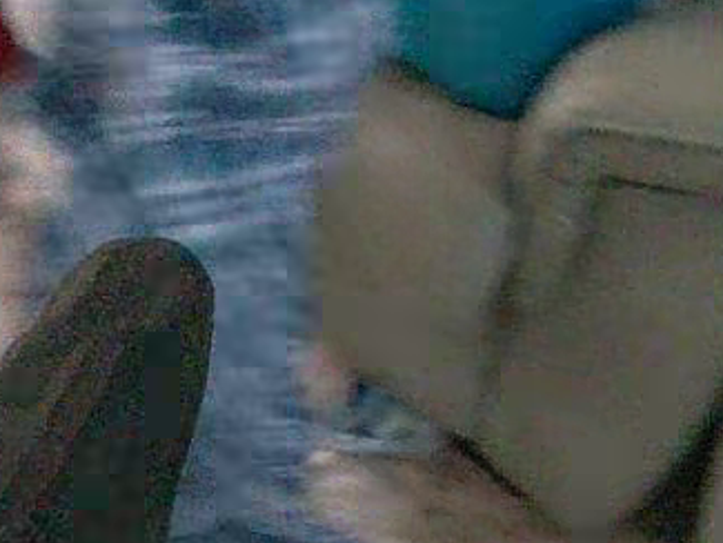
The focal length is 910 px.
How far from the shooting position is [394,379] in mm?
866

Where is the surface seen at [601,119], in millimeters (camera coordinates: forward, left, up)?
(554, -151, 96)

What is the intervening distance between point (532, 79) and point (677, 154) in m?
0.128

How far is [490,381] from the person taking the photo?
0.789 metres

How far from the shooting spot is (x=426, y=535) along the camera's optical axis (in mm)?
892

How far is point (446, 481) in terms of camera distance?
0.934m

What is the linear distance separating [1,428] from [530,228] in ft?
1.939

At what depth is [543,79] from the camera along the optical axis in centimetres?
61.7

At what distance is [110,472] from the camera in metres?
0.074

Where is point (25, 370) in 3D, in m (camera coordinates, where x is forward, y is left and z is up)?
(0.074, 0.026, -0.008)

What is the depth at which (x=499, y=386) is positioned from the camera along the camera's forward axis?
2.582 ft

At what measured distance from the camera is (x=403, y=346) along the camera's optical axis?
0.818 meters

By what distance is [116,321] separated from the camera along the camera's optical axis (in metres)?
0.079

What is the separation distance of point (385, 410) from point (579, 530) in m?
0.224

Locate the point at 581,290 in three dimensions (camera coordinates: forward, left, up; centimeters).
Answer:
(66.6, -16.6, -1.4)

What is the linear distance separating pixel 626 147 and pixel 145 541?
0.513m
